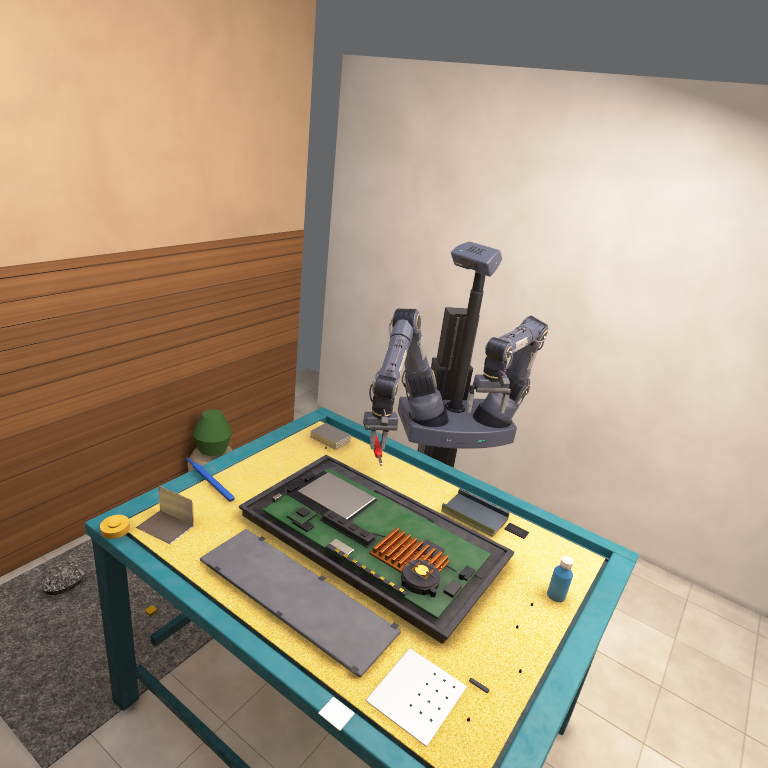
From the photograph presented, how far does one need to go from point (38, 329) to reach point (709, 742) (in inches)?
116.19

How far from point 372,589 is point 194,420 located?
1.843 m

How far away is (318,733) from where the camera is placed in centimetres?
198.2

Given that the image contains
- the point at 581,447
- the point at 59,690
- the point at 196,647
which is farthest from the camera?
the point at 581,447

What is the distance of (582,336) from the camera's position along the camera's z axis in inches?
112.08

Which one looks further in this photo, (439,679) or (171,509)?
(171,509)

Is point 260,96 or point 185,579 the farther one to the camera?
point 260,96

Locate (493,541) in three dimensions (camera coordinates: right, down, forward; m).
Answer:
(0.329, 0.474, 1.733)

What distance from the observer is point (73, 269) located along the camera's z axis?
2243mm

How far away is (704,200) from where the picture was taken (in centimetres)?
238.6

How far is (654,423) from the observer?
2.768 m

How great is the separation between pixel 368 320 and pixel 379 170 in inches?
34.77

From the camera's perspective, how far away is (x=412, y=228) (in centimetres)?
322.5

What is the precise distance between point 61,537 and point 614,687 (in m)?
2.450

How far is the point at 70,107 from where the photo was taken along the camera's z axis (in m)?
2.042

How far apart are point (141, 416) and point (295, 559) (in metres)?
1.480

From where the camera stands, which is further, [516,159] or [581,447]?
[581,447]

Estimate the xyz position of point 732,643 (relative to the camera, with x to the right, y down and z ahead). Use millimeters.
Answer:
(1549, 1154, 2561)

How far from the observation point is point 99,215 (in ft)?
7.403

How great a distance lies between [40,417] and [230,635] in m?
1.478

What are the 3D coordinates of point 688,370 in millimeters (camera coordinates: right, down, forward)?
(1380, -61, 2612)

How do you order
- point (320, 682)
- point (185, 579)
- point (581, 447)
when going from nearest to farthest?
point (320, 682)
point (185, 579)
point (581, 447)

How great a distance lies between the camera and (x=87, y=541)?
8.737 feet
